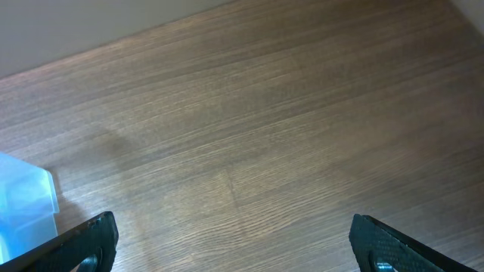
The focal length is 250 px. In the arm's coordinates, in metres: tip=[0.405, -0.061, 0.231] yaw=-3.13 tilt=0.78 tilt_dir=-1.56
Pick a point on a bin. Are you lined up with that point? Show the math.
Bin: pixel (26, 200)
Spot straight below the gripper: (240, 224)
Gap right in the image ≈ -0.244 m
Gap up in the image ≈ 0.024 m
Image right, in the arm's axes = (cos(yaw), sin(yaw)) = (cos(-3.13), sin(-3.13)) = (-1.000, -0.012)
Image up, in the arm's axes = (-sin(yaw), cos(yaw)) = (0.012, -1.000)
Move = gap right * image right + gap up * image up = -0.244 * (-1.000, -0.012) + 0.024 * (0.012, -1.000) = (0.244, -0.021) m
Goal = tip + move = (0.405, -0.061) + (0.244, -0.021) = (0.649, -0.082) m
Distance to move = sqrt(0.244^2 + (-0.021)^2) = 0.245 m
Lined up (within 0.02 m)? 0.245 >= 0.02, so no
